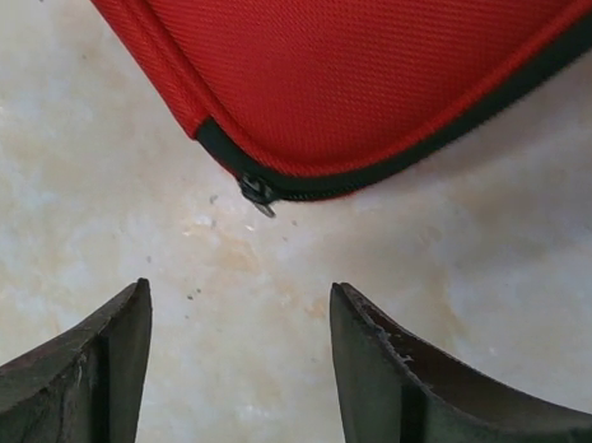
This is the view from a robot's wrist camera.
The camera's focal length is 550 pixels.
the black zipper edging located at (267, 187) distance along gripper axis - 2.6 cm
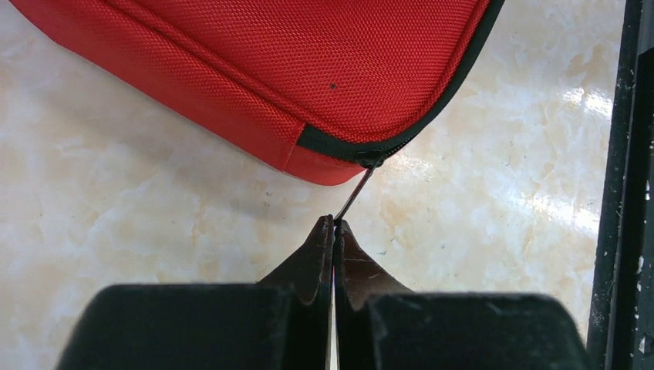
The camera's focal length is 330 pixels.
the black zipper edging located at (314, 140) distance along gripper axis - 2.5 cm
